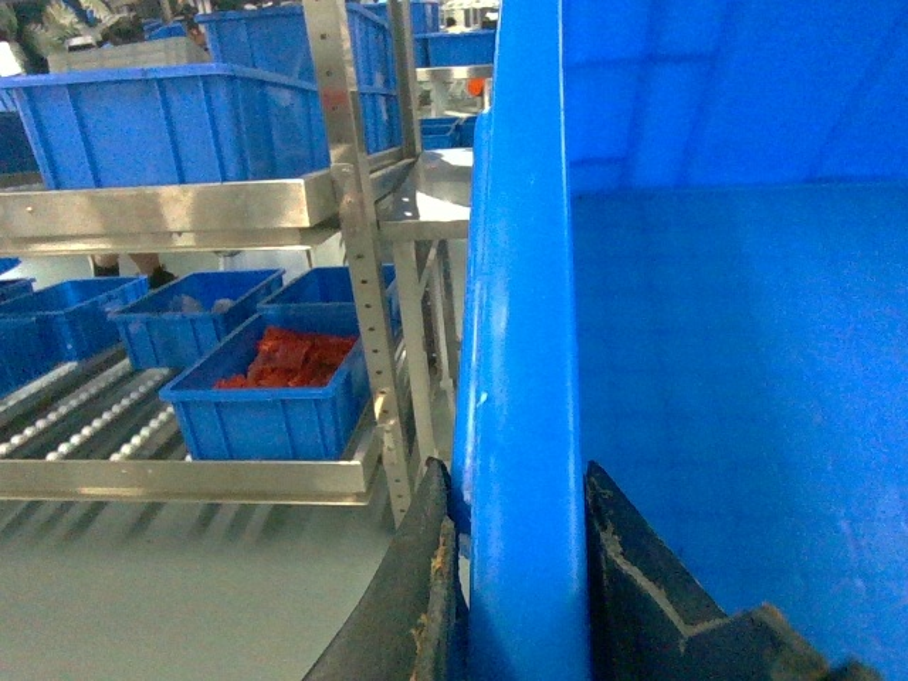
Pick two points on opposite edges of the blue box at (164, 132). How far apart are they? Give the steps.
Real size ≈ 16.0 cm
Edge pixels: (161, 68), (168, 184)
Apparent size = sqrt((168 - 161)^2 + (184 - 68)^2) = 116 px
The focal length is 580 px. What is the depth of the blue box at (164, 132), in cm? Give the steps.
Depth = focal length * real size / apparent size = 580 * 16.0 / 116 = 80.0 cm
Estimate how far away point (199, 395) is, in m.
1.119
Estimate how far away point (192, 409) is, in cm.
113.0
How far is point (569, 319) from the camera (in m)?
0.089
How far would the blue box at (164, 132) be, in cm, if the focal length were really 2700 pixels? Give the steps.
Depth = focal length * real size / apparent size = 2700 * 16.0 / 116 = 372.4 cm
